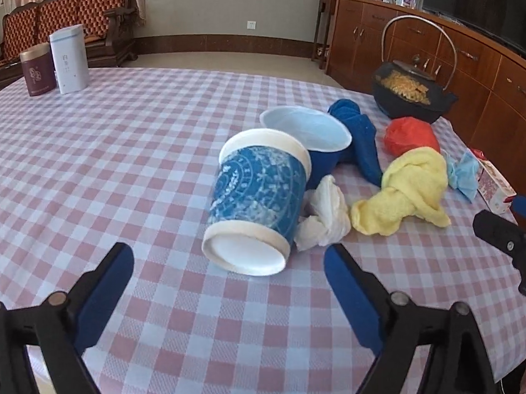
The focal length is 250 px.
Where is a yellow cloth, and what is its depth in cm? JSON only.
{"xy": [414, 182], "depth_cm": 18.5}
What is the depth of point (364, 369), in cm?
10.4
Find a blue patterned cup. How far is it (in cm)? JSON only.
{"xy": [264, 165], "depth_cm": 15.8}
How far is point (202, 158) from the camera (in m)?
0.262
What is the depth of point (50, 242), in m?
0.167
